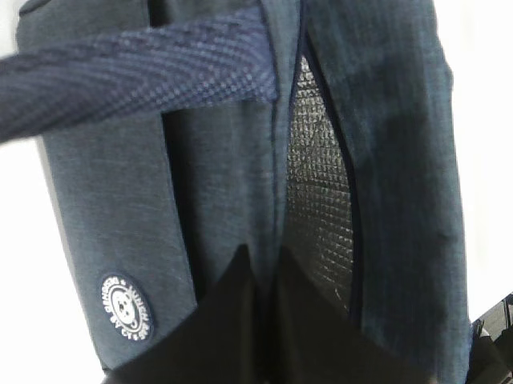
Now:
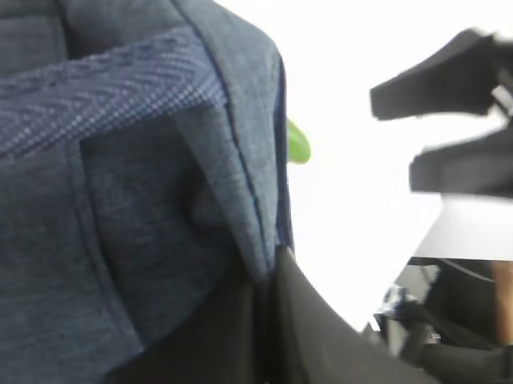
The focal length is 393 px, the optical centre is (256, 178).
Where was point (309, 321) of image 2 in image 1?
on the gripper
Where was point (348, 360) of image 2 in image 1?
on the gripper
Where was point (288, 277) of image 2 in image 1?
on the gripper
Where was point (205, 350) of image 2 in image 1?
on the gripper
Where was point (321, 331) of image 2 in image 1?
on the gripper
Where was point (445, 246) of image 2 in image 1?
out of view
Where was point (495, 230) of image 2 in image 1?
out of view
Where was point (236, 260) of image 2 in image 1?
on the gripper
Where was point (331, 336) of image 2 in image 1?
on the gripper
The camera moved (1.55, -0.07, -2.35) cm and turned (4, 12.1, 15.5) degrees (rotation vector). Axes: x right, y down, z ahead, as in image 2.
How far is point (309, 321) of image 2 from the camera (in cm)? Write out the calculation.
Match in image 1: it moves with the camera, so can't triangulate
Depth by eye ≈ 7.7 cm
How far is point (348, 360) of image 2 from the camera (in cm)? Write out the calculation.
Match in image 1: it moves with the camera, so can't triangulate
Depth by eye ≈ 6.3 cm
